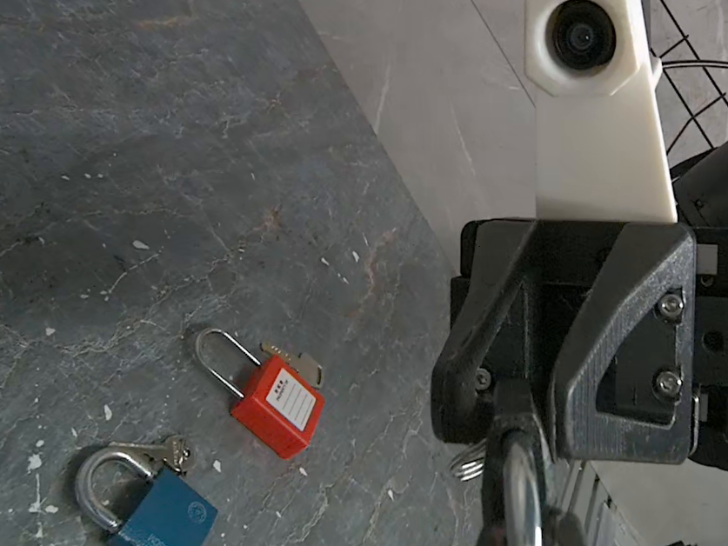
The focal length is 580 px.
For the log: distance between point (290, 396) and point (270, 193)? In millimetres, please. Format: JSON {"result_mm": 187}
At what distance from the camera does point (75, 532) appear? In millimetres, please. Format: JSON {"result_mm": 301}
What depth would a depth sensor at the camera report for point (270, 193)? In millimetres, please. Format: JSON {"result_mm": 522}
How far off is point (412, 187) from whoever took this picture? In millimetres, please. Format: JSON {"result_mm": 793}
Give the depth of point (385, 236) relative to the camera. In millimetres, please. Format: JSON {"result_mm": 631}
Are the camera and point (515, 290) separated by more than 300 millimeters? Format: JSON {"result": false}
